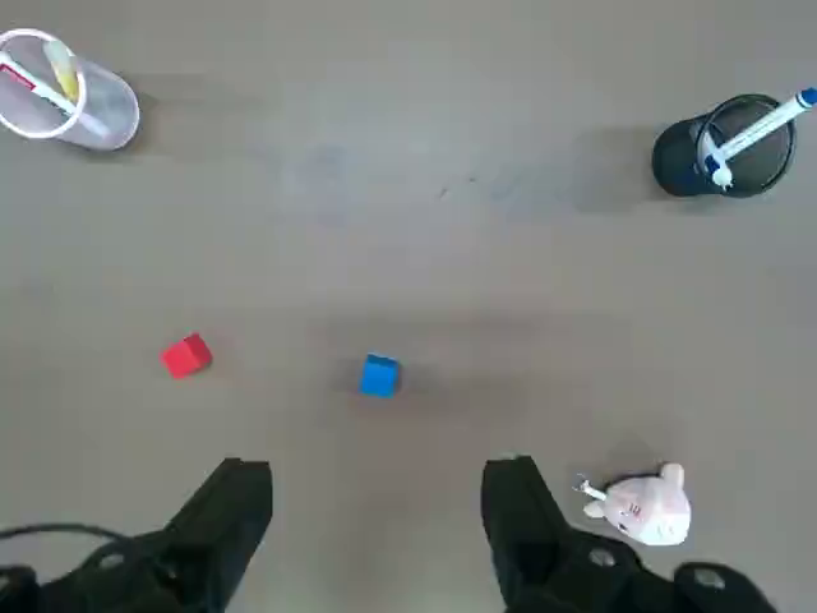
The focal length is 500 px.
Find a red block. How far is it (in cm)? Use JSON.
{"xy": [188, 356], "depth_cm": 53.3}
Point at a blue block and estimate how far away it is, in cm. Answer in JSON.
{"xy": [381, 370], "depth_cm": 54.0}
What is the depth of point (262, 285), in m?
0.56
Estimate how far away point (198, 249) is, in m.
0.55
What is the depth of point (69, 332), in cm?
56.3
